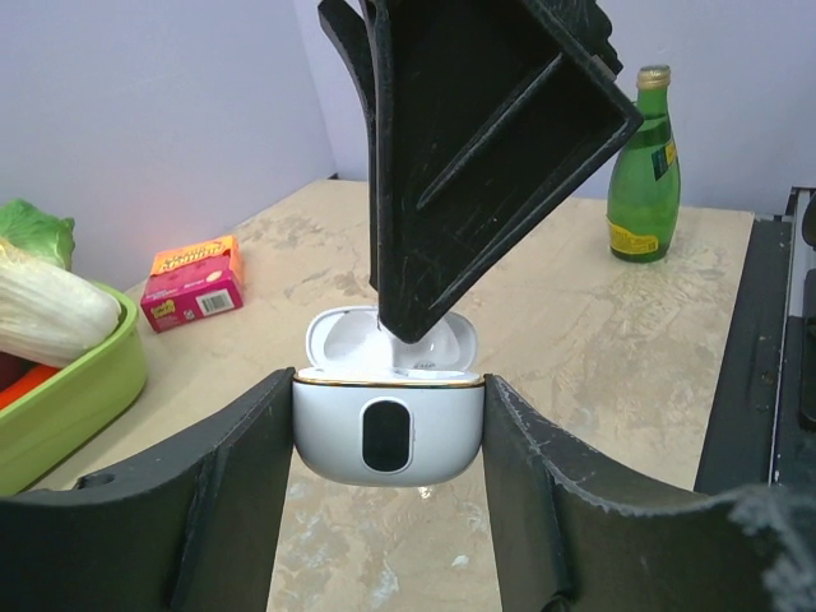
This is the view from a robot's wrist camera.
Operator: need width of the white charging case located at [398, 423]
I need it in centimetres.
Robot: Close to 5.0 cm.
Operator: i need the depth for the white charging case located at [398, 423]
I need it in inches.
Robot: It's roughly 5.0 in from the lens.
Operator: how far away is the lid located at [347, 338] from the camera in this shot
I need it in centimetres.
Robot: About 14.3 cm.
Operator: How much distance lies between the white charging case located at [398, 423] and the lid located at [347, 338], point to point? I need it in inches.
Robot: Looks like 1.2 in.
